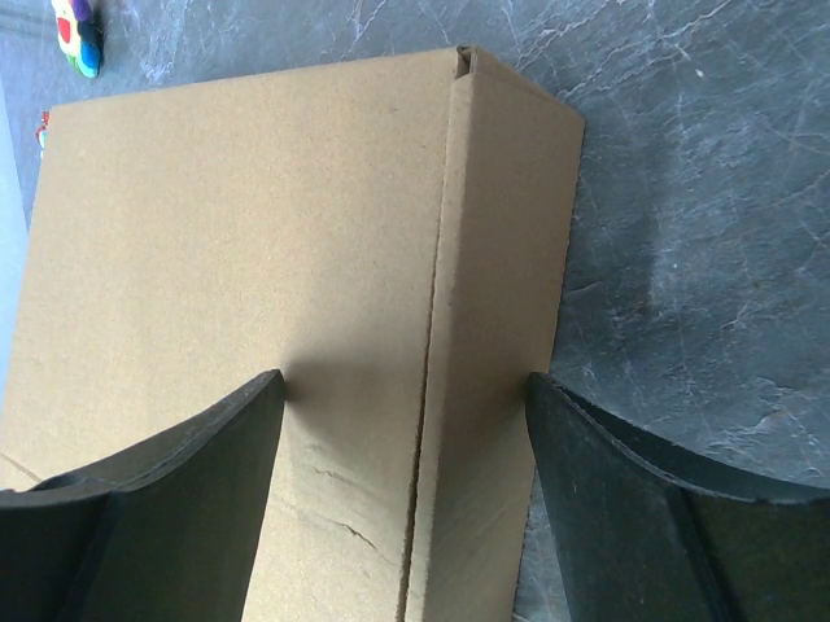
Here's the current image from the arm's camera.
To grab the box at (350, 226), do I steer left or right?
Answer: left
Is the box at (350, 226) still farther away than 0.82 cm along the line the tool tip is pointing? Reply YES or NO.
Answer: YES
